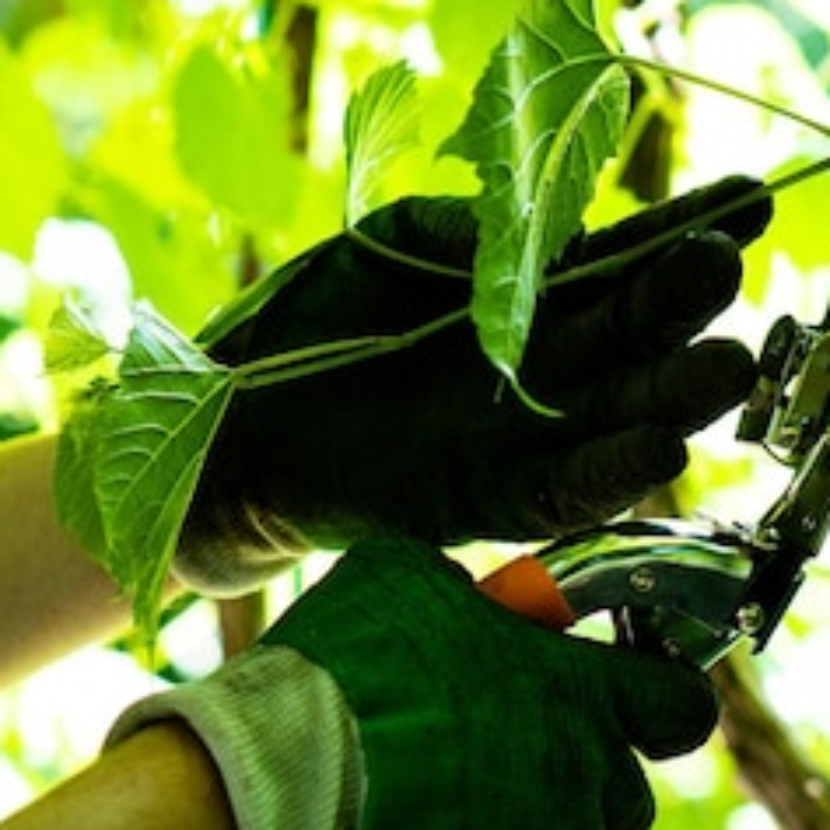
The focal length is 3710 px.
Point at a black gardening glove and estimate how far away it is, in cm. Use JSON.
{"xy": [453, 397], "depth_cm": 118.4}
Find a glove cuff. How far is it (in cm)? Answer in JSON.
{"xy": [271, 789], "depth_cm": 104.8}
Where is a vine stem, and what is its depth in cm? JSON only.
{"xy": [611, 264], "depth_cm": 109.3}
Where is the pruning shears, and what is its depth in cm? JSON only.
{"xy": [807, 362], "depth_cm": 109.3}
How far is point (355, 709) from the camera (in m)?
1.069
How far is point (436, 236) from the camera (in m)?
1.156
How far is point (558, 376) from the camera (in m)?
1.116
